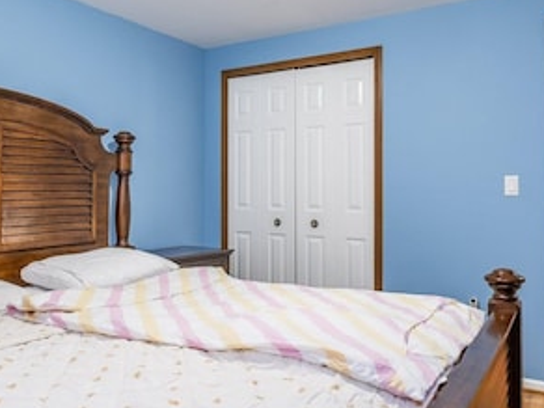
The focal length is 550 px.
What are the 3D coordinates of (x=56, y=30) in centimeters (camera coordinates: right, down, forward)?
(-128, -103, 309)

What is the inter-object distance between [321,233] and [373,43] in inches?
54.2

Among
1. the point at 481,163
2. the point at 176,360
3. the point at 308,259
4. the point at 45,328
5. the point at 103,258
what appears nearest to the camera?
the point at 176,360

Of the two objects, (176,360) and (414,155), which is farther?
(414,155)

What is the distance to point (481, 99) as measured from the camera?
342 cm

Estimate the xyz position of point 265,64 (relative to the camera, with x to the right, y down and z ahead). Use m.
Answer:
(-0.06, -1.08, 4.17)

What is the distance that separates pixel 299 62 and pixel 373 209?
48.0 inches

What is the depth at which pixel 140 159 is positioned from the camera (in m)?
3.72

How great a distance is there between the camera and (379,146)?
3.74m

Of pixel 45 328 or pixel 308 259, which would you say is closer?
pixel 45 328

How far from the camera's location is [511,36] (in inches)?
131

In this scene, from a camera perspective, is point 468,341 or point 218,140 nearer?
point 468,341

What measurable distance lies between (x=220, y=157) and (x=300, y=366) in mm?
3006

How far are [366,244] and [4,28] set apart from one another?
2.63 meters

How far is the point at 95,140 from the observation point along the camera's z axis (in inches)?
127

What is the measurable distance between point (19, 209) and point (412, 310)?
1.98 metres

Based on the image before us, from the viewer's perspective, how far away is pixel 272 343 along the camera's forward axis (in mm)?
1570

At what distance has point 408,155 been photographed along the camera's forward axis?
144 inches

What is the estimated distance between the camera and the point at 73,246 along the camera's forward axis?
306 cm

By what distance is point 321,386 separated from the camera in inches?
53.0

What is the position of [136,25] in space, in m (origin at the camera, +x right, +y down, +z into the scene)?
(-0.96, -1.26, 3.71)

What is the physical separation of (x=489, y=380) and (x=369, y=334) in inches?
14.6

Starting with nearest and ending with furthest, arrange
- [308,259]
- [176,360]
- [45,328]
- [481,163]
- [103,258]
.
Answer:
1. [176,360]
2. [45,328]
3. [103,258]
4. [481,163]
5. [308,259]
